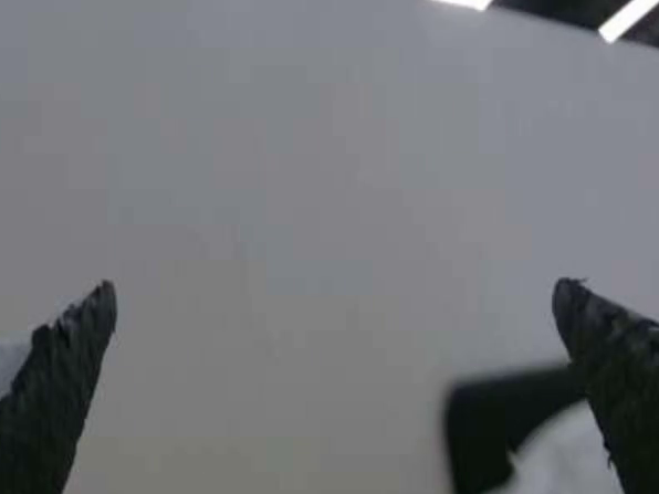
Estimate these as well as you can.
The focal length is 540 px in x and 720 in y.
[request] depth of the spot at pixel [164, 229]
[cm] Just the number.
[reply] 152.7
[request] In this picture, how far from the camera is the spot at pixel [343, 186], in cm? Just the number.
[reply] 186.5
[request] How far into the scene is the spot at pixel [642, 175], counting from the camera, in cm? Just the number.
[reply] 274.3
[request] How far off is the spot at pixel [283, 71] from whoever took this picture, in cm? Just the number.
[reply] 184.4
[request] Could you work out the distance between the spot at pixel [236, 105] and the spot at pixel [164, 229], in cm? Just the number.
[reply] 39.8
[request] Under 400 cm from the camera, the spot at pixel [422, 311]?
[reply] Yes
